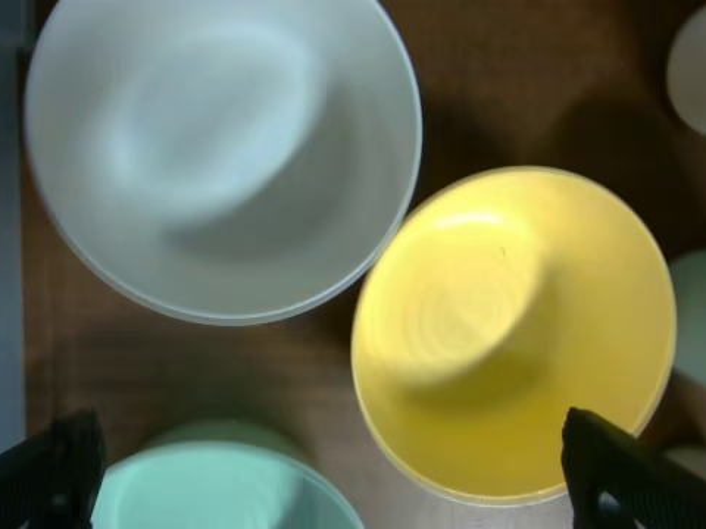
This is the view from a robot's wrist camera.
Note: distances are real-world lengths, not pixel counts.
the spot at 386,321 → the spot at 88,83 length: 148 mm.
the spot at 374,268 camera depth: 158 mm.
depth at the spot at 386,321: 208 mm.
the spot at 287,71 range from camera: 190 mm.
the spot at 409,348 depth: 211 mm.
